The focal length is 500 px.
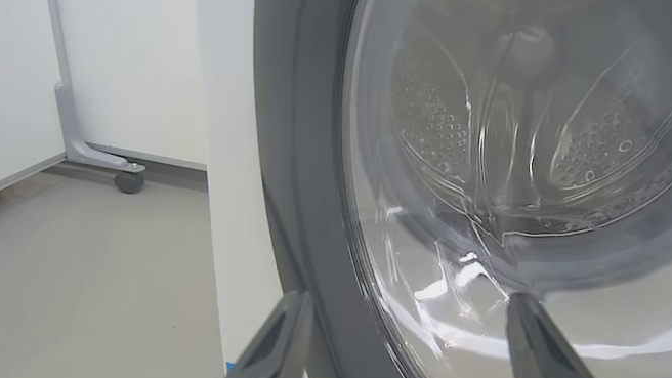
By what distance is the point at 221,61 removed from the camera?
0.412m

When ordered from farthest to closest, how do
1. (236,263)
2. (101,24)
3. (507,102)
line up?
(101,24) > (236,263) > (507,102)

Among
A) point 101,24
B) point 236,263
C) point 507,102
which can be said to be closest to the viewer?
point 507,102

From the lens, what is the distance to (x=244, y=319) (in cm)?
51.6

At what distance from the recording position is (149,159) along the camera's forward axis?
3.864 feet

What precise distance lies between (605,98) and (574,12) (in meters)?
0.072

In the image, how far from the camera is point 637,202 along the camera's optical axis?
15.51 inches

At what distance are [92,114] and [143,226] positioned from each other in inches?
11.57

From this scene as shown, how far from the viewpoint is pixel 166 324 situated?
0.799 meters

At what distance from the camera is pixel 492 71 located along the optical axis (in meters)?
0.390

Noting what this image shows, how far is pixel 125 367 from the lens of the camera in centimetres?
71.8

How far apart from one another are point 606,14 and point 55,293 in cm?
86.8

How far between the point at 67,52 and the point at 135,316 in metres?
0.607

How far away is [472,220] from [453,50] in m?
0.143

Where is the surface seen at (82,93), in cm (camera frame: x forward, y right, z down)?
(115.3, -52.5, -19.5)

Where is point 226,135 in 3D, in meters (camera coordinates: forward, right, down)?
(0.438, -0.088, -0.042)

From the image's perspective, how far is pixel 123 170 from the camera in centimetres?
117.5

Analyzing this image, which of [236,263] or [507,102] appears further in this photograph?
[236,263]

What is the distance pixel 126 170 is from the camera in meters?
1.174

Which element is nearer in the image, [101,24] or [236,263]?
[236,263]

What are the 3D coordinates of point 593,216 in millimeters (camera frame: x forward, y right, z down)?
(410, 221, 23)

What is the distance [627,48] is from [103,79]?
103.2cm
